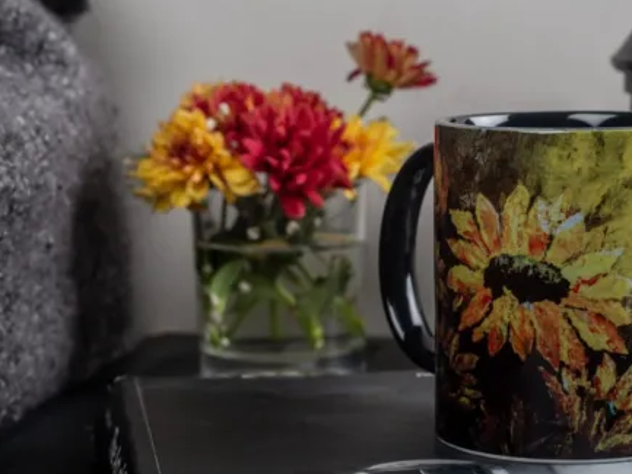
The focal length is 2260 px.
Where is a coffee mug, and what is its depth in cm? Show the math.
Position in the image: (558, 283)
Opposite edges: (532, 114), (587, 458)
Size in the image = √((587 − 532)² + (458 − 114)²) = 348 px
Actual size ≈ 10.9 cm
Depth = focal length × actual size ÷ size in the image = 2260 × 10.9 ÷ 348 = 70.8 cm
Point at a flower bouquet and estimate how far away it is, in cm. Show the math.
Position in the image: (280, 210)
Opposite edges: (248, 371), (365, 32)
Size in the image = √((365 − 248)² + (371 − 32)²) = 359 px
Actual size ≈ 14.7 cm
Depth = focal length × actual size ÷ size in the image = 2260 × 14.7 ÷ 359 = 92.5 cm
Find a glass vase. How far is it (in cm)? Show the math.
Position in the image: (279, 288)
Opposite edges: (257, 196), (301, 375)
Size in the image = √((301 − 257)² + (375 − 196)²) = 184 px
Actual size ≈ 7.6 cm
Depth = focal length × actual size ÷ size in the image = 2260 × 7.6 ÷ 184 = 93.3 cm
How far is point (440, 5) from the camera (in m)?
1.021
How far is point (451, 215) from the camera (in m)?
0.721
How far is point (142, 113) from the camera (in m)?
1.020
